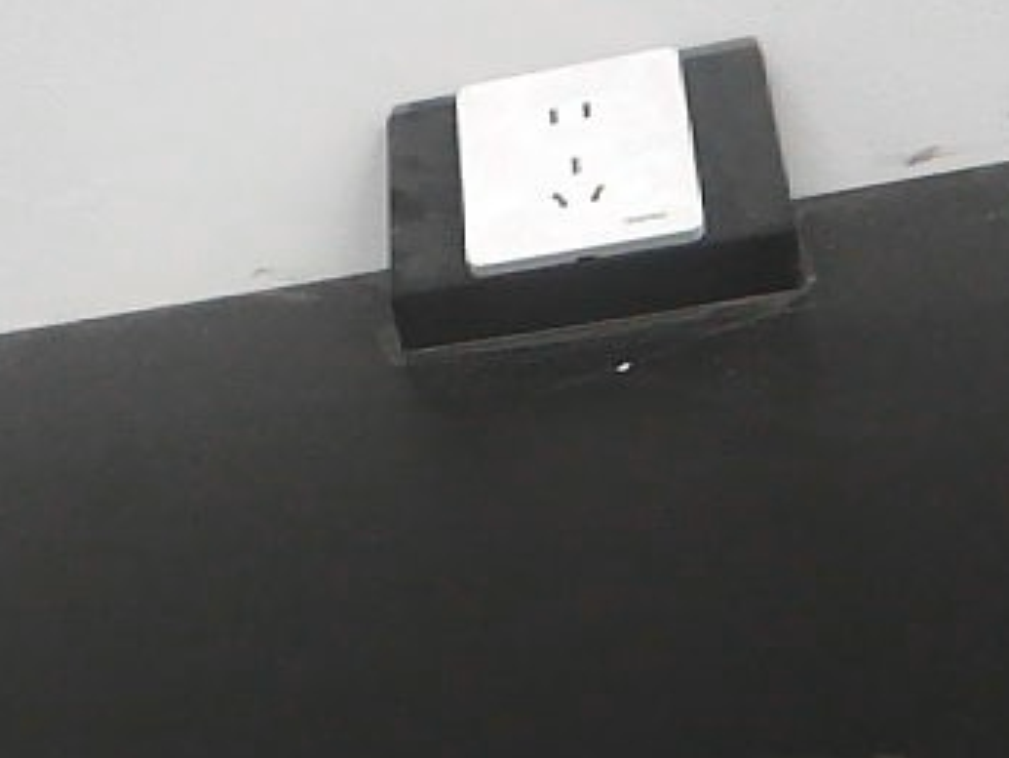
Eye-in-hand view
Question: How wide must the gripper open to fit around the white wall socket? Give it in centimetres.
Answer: 8.6

